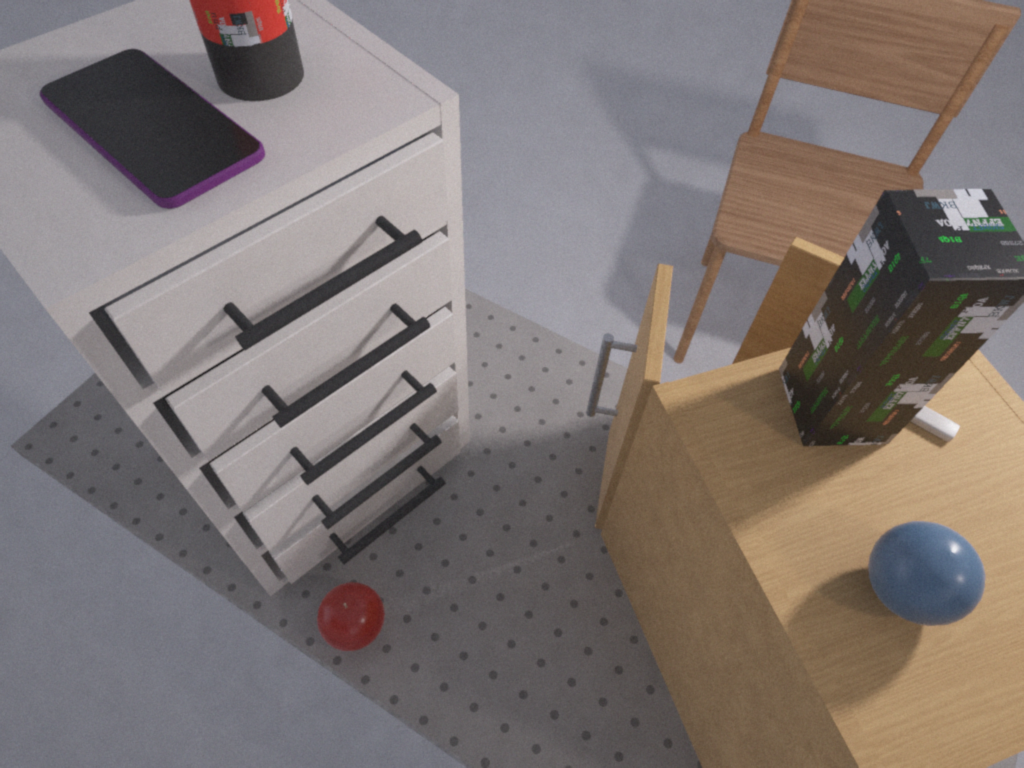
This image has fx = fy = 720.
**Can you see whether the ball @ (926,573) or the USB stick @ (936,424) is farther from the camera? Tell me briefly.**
The USB stick is more distant.

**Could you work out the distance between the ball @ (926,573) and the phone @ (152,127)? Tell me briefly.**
About 56.1 cm.

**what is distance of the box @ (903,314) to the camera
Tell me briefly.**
The camera is 42.9 cm from the box @ (903,314).

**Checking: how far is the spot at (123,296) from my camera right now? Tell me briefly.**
About 51.4 cm from the camera.

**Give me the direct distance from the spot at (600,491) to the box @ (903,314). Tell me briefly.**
About 49.4 cm apart.

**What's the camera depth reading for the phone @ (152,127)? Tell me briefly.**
46.3 cm or so.

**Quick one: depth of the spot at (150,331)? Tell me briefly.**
It's roughly 43.3 cm from the lens.

